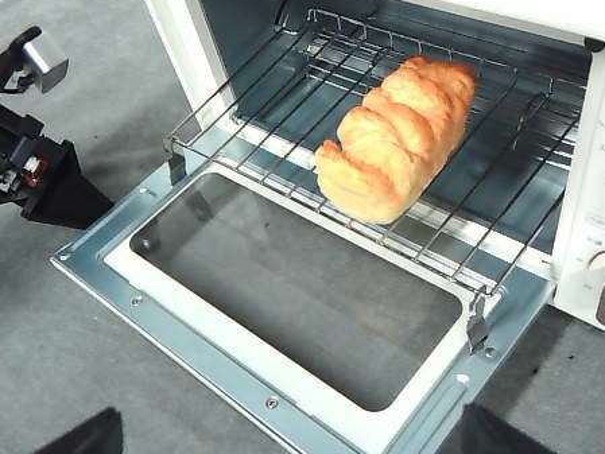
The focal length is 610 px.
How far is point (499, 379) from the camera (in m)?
0.365
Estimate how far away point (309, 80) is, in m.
0.478
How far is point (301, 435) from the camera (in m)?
0.331
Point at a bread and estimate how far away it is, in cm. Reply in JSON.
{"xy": [402, 136], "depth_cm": 32.4}
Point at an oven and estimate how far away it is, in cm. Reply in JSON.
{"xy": [351, 334], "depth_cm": 40.5}
